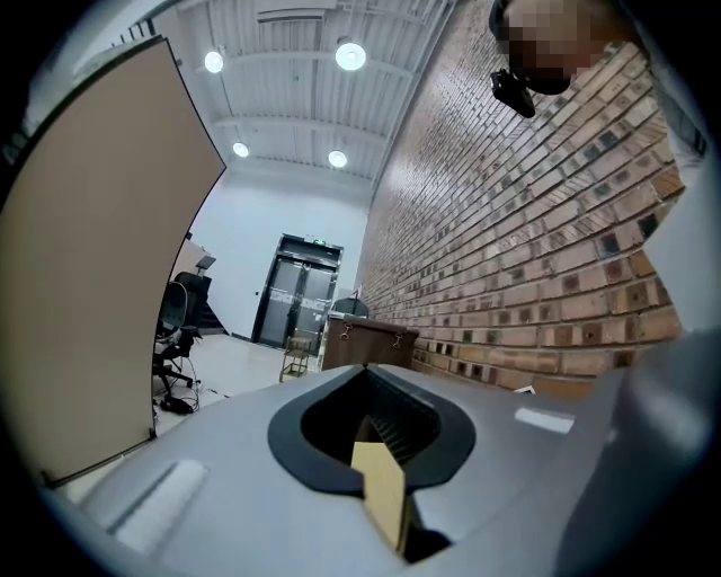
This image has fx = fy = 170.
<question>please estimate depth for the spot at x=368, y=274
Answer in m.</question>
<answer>2.99</answer>
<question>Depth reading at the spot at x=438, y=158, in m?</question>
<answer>1.07</answer>
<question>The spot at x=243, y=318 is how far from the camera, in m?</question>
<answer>4.07</answer>
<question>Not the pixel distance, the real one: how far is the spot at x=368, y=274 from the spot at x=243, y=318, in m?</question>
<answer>3.67</answer>
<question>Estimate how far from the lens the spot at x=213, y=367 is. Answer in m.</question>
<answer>1.77</answer>
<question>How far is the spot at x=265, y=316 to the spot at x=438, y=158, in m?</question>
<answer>4.94</answer>
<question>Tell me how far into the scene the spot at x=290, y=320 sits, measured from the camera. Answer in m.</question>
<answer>4.43</answer>
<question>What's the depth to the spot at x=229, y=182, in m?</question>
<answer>4.66</answer>
